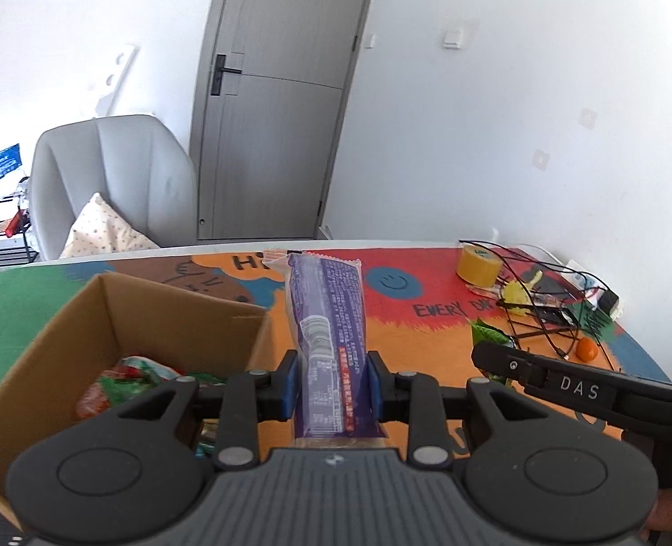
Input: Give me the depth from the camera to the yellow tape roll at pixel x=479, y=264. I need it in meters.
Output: 0.550m
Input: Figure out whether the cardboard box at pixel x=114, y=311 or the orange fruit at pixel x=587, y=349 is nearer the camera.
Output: The cardboard box
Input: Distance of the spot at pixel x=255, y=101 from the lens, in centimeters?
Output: 161.6cm
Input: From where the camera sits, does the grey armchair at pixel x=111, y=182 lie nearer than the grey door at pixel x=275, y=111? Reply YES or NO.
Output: YES
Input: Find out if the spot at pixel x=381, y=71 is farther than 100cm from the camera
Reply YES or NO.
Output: YES
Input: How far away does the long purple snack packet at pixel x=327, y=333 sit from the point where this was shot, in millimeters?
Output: 138mm
